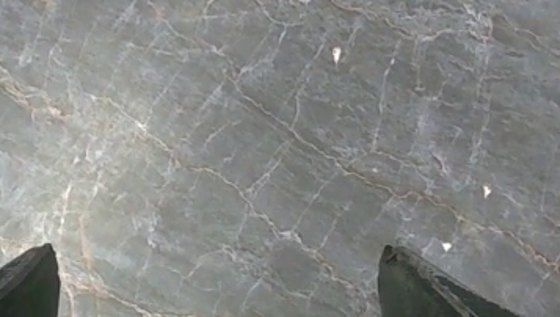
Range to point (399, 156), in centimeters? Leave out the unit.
24.8
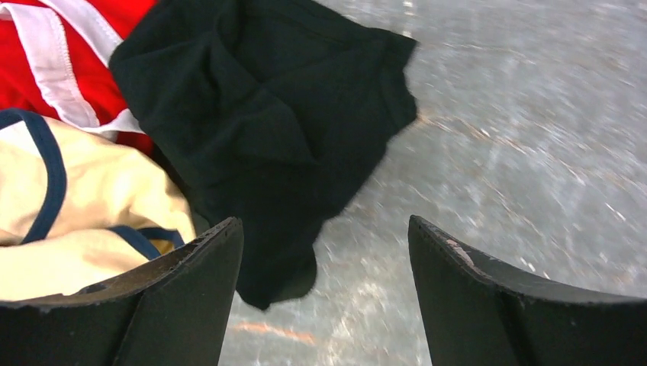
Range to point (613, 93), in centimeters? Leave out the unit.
23.9
